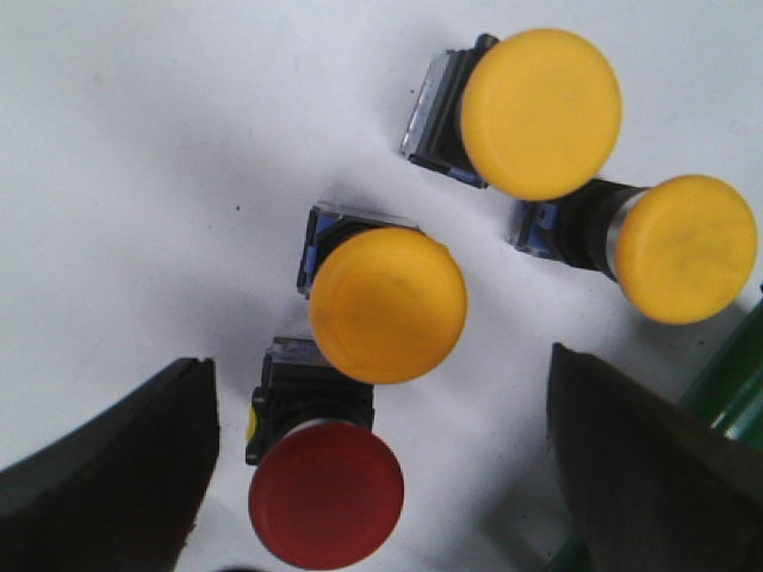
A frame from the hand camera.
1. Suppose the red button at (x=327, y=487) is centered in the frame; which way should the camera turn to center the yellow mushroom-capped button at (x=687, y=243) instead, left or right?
Right
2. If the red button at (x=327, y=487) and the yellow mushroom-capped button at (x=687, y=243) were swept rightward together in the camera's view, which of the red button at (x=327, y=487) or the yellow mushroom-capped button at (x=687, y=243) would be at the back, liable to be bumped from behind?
The red button
